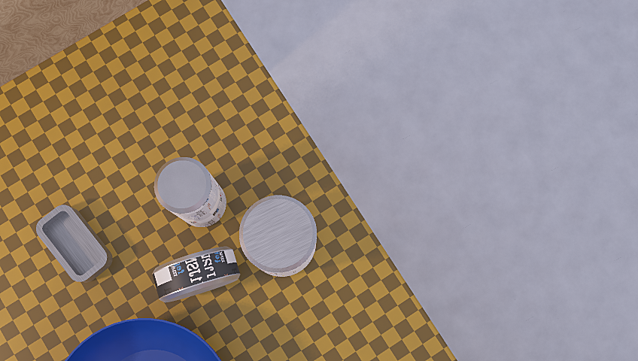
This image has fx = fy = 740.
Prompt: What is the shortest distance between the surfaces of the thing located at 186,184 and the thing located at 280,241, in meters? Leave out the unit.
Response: 0.034

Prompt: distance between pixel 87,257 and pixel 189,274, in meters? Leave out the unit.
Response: 0.147

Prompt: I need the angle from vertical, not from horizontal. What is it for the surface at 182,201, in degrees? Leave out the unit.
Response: 90

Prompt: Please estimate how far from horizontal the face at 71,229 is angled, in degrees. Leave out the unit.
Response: 0

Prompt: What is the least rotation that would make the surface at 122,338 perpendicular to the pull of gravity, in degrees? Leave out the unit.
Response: 49

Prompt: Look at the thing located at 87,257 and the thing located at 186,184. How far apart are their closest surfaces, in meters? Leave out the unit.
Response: 0.085

